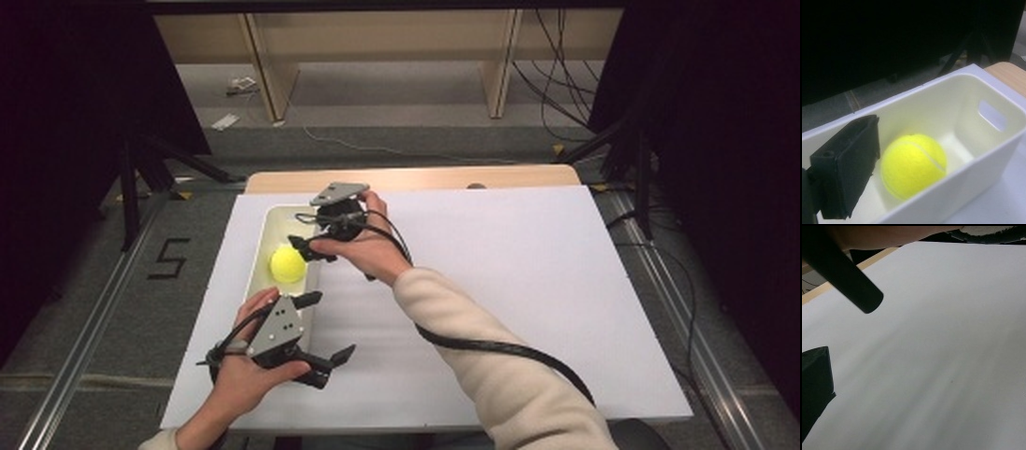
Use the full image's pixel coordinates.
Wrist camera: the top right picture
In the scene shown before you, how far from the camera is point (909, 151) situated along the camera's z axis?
196 mm

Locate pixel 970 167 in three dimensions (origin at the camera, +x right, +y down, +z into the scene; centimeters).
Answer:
(4.2, 4.1, 14.5)

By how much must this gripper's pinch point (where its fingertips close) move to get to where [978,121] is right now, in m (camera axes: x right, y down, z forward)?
(0.054, 0.005, 0.123)

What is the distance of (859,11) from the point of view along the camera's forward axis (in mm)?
1005

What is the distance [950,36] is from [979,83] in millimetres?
1207

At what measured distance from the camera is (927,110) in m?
0.23

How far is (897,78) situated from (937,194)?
1.39 meters

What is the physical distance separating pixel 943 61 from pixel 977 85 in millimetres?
1430

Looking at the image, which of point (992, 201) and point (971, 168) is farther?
point (992, 201)

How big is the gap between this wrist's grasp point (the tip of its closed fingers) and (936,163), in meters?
0.10

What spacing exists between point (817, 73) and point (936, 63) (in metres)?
0.84

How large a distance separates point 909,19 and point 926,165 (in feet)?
3.58

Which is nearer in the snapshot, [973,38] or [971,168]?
[971,168]

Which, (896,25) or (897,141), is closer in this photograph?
(897,141)

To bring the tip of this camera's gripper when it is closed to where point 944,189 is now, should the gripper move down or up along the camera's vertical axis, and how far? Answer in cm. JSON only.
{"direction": "down", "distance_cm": 4.9}

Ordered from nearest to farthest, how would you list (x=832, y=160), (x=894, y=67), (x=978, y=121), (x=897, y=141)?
(x=832, y=160), (x=897, y=141), (x=978, y=121), (x=894, y=67)

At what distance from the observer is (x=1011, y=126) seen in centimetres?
18.9

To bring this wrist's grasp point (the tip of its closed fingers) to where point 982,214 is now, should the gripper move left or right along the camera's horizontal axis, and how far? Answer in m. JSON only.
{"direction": "right", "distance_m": 0.049}

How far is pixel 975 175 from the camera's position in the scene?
6.45 inches

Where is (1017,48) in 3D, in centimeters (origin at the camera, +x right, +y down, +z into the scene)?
(95.1, -59.2, 176.6)

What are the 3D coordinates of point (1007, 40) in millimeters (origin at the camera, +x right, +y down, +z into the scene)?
(570, -435, 1170)

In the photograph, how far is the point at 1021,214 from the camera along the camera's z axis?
0.20m

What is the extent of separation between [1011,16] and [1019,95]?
95.8 centimetres

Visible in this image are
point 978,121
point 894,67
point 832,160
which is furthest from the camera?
point 894,67

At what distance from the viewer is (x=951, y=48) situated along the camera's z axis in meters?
1.38

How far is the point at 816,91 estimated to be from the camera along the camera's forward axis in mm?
1191

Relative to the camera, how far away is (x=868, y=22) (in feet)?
3.47
